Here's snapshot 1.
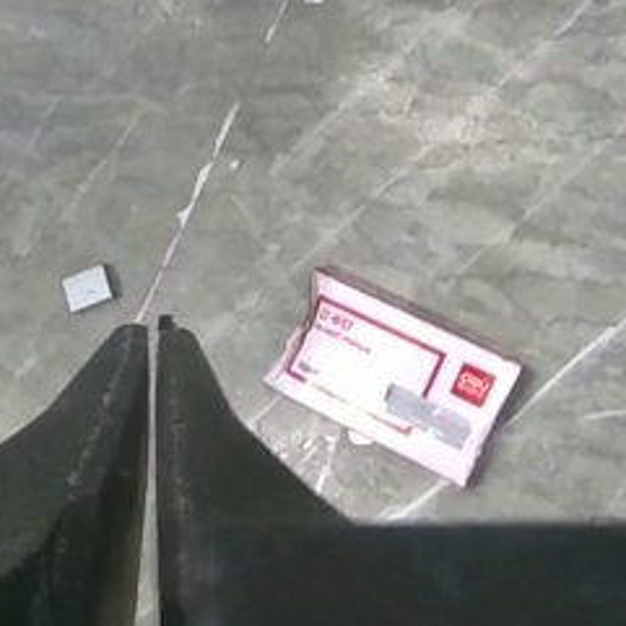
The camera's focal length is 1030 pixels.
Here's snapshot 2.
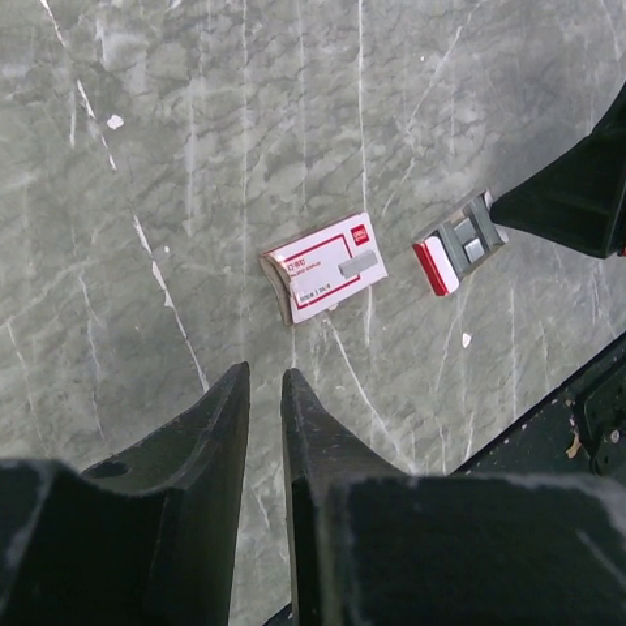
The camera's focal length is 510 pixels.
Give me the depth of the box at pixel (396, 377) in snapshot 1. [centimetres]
30.0

